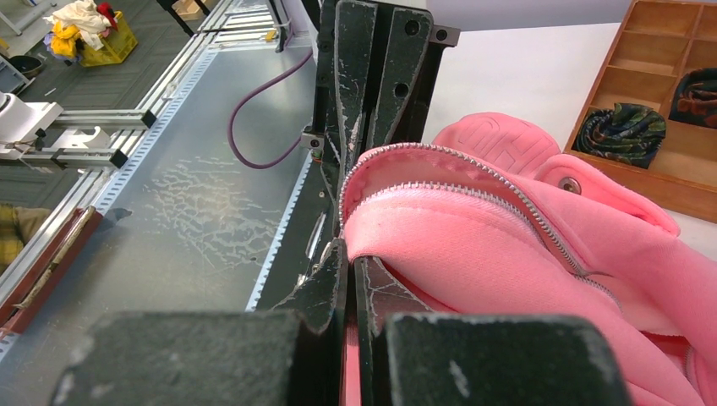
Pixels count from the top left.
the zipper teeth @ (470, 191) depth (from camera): 5.6in.
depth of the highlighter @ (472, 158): No highlighter in view.
